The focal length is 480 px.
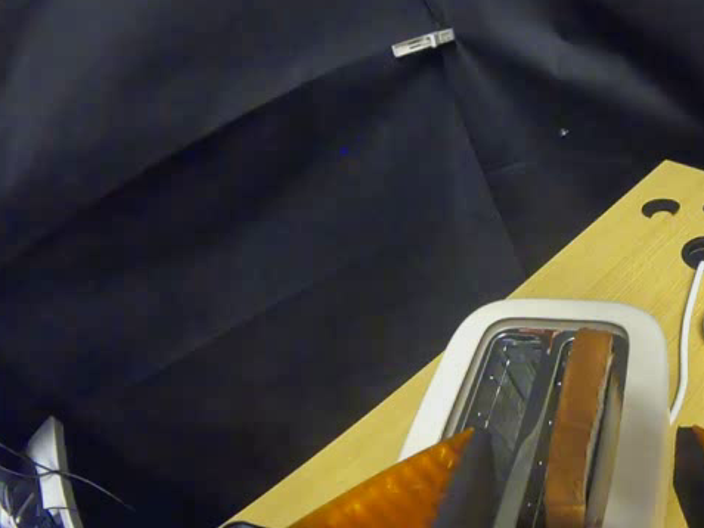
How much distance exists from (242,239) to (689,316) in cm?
66.7

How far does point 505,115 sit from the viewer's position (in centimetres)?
80.7

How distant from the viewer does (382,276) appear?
0.909 metres

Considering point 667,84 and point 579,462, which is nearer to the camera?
point 579,462

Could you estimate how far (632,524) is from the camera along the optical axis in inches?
5.67

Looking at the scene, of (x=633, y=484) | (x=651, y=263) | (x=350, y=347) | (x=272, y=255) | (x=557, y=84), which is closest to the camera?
(x=633, y=484)

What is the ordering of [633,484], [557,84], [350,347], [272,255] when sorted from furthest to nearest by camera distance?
[350,347] → [272,255] → [557,84] → [633,484]

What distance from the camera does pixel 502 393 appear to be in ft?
0.763

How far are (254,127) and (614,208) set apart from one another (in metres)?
0.550

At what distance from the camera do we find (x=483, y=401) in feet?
0.769

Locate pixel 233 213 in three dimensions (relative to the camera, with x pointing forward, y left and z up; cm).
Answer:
(77.7, 20.0, 8.8)

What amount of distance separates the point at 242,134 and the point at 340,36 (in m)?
0.233

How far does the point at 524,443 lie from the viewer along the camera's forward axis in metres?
0.202

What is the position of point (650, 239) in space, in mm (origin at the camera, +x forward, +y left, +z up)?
(460, -326, 31)

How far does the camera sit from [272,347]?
34.67 inches

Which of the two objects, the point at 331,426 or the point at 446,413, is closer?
the point at 446,413

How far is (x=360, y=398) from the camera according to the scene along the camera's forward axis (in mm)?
957

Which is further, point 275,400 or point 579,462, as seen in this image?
point 275,400

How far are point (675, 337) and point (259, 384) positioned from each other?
0.736 m

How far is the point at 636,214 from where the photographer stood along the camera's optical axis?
19.83 inches

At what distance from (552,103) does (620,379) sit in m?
0.671

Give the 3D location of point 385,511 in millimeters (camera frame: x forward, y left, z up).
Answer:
(104, -1, -67)

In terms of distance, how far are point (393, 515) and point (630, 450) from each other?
12.9 centimetres
